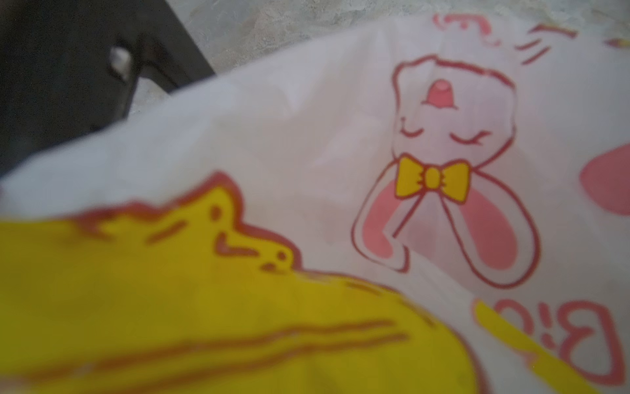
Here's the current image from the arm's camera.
nearer of point (305, 29) and point (440, 358): Point (440, 358)
nearer of point (434, 376) and point (243, 61): Point (434, 376)
nearer of point (224, 31) and point (176, 355): Point (176, 355)
viewer distance to point (214, 25): 0.25 meters
